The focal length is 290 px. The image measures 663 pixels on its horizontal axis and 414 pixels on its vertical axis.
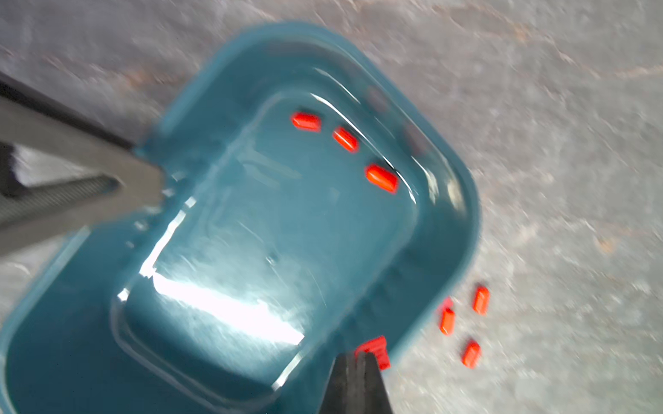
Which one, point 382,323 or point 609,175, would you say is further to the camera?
point 609,175

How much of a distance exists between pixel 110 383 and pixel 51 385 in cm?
3.0

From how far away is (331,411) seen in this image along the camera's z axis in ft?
0.230

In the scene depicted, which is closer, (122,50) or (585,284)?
(122,50)

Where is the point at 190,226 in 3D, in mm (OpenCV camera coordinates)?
(-96, 13, 204)

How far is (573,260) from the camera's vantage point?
0.232 metres

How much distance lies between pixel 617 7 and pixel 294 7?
0.245 metres

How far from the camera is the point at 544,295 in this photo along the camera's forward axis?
0.234m

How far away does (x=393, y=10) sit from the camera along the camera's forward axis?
0.197 meters

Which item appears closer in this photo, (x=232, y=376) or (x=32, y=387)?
(x=32, y=387)

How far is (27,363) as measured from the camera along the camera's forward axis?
15.8 cm

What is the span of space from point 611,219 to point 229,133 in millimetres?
313

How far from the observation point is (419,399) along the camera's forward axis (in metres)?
0.237

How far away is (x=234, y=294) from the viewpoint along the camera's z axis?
0.212m

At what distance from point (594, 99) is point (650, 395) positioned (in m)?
0.274

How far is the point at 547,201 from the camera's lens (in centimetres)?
22.4

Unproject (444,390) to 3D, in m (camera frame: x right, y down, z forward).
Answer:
(0.098, 0.147, 0.238)
